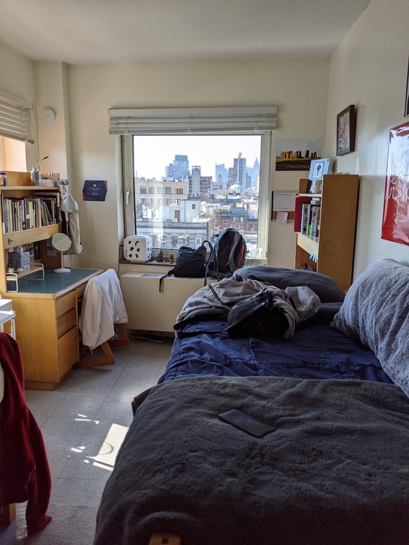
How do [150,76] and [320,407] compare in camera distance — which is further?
[150,76]

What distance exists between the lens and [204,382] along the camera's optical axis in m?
1.27

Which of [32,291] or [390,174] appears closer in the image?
[390,174]

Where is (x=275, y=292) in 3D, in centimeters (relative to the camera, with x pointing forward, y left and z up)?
(201, -34, -10)

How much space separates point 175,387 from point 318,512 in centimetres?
55

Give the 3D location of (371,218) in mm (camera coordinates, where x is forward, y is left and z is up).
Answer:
(2342, -942, 305)

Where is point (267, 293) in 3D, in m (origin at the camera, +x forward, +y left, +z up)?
(1.98, -0.30, -0.10)

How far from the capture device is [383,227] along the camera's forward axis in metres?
2.11

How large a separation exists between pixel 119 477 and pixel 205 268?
291 cm

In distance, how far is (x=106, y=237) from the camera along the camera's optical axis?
3.98 meters

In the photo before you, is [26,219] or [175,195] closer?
[26,219]

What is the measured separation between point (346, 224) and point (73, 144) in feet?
8.55

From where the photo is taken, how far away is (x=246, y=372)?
1.43m

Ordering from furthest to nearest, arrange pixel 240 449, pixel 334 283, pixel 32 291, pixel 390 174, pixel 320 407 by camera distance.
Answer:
pixel 32 291 > pixel 334 283 > pixel 390 174 > pixel 320 407 > pixel 240 449

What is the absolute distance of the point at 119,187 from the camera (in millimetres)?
3959

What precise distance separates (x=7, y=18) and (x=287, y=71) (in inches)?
84.3

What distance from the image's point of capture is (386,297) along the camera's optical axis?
156cm

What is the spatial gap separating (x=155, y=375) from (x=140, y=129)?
2.16 m

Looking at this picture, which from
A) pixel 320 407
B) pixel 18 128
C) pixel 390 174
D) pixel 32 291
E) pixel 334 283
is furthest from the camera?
pixel 18 128

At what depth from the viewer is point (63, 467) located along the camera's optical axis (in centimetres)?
217

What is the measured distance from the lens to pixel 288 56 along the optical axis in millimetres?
3439

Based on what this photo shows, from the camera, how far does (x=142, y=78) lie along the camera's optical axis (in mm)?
3678

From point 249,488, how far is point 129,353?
293 centimetres
